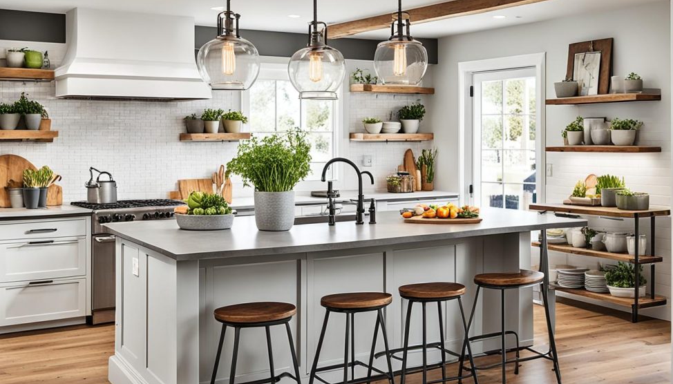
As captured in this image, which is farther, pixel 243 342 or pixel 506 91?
pixel 506 91

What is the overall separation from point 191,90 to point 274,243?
306cm

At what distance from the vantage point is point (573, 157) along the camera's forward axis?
691cm

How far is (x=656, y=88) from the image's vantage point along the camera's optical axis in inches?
244

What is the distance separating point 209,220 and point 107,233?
1961 mm

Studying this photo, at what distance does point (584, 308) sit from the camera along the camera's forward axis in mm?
6720

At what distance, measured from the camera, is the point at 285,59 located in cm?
763

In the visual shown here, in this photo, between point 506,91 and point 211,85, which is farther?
point 506,91

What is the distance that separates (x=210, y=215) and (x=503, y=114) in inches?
162

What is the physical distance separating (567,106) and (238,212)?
3.13 meters

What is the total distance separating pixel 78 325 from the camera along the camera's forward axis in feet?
20.3

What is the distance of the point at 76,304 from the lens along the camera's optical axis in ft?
20.1

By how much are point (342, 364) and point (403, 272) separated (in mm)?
730

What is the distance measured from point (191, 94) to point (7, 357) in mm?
2630

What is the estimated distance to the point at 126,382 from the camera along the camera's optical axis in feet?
14.5

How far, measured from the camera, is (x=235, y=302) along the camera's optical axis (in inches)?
165

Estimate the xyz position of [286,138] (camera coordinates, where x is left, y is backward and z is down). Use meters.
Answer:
(0.51, -7.72, -0.54)

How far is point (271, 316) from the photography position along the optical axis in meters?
3.69

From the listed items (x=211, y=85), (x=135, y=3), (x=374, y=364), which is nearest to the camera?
(x=211, y=85)

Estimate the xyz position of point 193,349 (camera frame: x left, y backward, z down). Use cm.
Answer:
(73, -388, 81)

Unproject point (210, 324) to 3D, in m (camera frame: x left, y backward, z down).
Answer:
(0.68, -4.10, 0.71)

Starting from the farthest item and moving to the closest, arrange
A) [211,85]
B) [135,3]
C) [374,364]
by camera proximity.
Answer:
[135,3] → [374,364] → [211,85]
